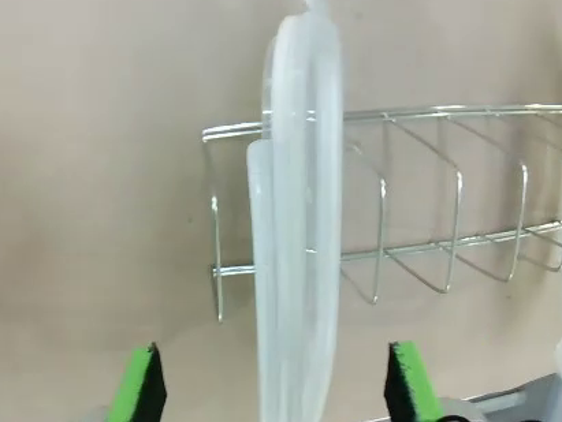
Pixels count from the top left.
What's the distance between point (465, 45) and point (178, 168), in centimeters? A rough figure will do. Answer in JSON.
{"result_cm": 20}
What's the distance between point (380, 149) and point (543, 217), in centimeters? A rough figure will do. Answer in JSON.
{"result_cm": 15}
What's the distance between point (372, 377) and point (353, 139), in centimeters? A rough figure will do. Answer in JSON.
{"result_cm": 18}
